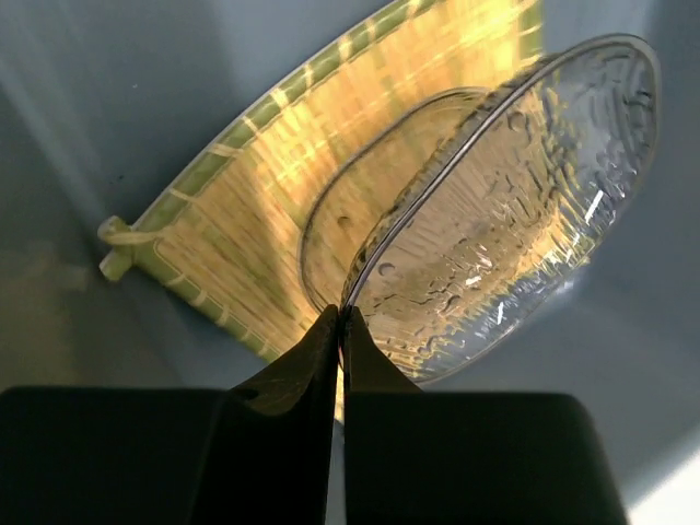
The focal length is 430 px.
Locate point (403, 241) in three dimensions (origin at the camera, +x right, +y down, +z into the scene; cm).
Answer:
(1.5, -0.6, 14.8)

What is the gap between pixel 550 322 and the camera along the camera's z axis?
35.5 cm

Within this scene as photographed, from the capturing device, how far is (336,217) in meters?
0.211

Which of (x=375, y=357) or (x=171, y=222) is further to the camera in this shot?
(x=171, y=222)

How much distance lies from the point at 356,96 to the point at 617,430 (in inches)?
11.04

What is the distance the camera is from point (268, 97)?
16.9cm

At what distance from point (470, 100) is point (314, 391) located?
0.591 feet

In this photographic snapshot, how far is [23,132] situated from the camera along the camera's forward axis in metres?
0.144

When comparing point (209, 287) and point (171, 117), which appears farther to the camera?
point (209, 287)

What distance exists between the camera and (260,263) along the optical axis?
0.205 m

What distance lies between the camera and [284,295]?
0.222 m

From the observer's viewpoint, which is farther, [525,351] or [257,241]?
[525,351]

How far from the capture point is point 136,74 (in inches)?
5.98

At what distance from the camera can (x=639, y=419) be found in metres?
0.295

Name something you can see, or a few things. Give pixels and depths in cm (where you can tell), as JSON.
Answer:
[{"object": "clear round plate", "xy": [334, 224]}, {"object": "yellow woven mat", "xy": [253, 208], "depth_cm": 18.8}]

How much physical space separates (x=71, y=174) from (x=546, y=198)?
0.185m

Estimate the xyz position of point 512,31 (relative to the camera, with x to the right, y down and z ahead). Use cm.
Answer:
(7.4, -11.0, 20.5)

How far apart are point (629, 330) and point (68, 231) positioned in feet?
1.200
